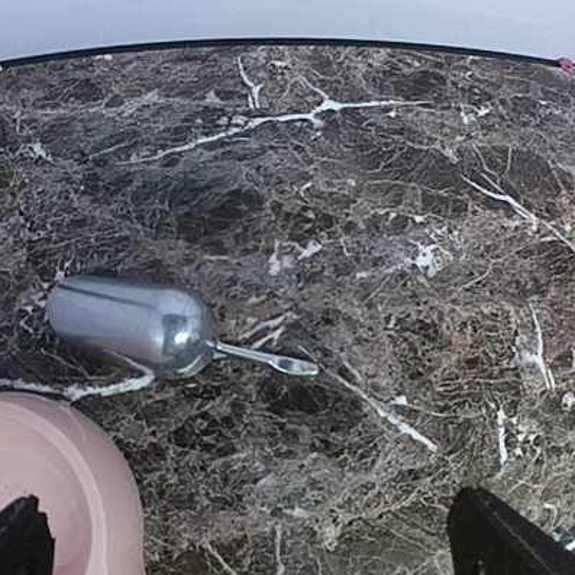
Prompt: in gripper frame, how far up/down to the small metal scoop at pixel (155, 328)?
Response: 6.4 cm down

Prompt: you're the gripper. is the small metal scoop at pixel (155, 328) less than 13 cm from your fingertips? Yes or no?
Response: no

